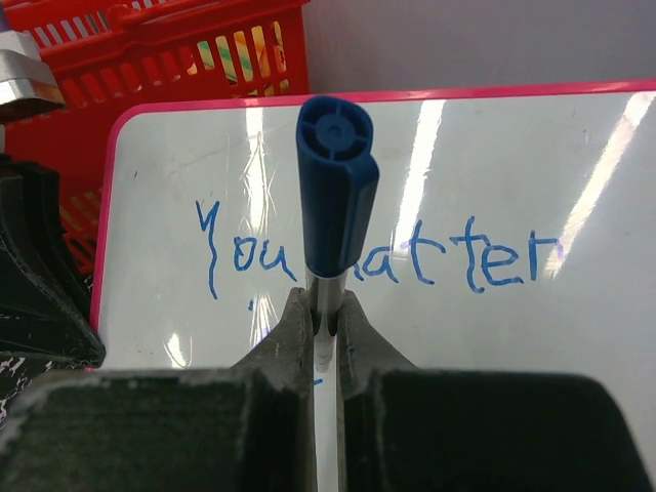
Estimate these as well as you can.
Q1. in the picture how much farther away point column 387, row 56 is than point column 534, row 185
A1. Point column 387, row 56 is more remote from the camera than point column 534, row 185 by 35.6 cm.

Q2. Say how far point column 144, row 231 is from point column 534, row 185.
A2. The distance separating point column 144, row 231 and point column 534, row 185 is roughly 22.6 cm.

Q3. which of point column 620, row 36 and point column 241, row 246 does the camera see from farther away
A3. Checking point column 620, row 36 against point column 241, row 246, the farther from the camera turns out to be point column 620, row 36.

Q4. Quick one: depth of point column 165, row 157?
A4. The camera is separated from point column 165, row 157 by 25.2 cm.

Q5. Say the depth of point column 144, row 231.
A5. The depth of point column 144, row 231 is 24.9 cm.

Q6. depth of point column 100, row 360
A6. Point column 100, row 360 sits 24.3 cm from the camera.

